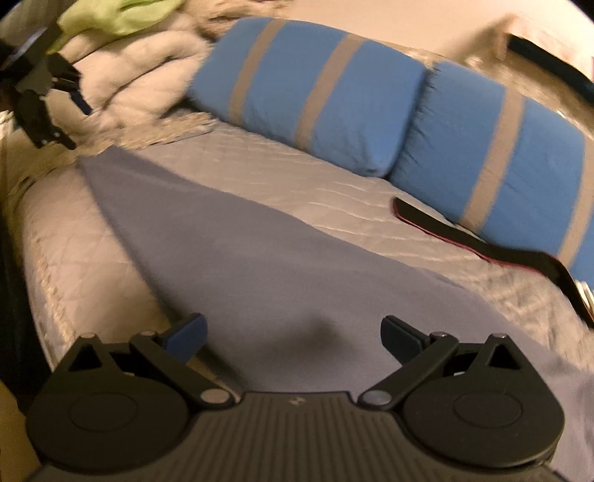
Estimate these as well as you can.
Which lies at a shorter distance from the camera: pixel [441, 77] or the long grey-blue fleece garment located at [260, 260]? long grey-blue fleece garment located at [260, 260]
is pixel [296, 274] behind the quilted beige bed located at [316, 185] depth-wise No.
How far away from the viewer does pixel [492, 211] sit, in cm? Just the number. 40.9
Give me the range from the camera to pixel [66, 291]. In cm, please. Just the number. 18.8
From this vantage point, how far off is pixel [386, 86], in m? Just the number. 0.481
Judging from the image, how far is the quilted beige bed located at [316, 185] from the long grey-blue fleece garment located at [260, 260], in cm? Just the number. 24.5
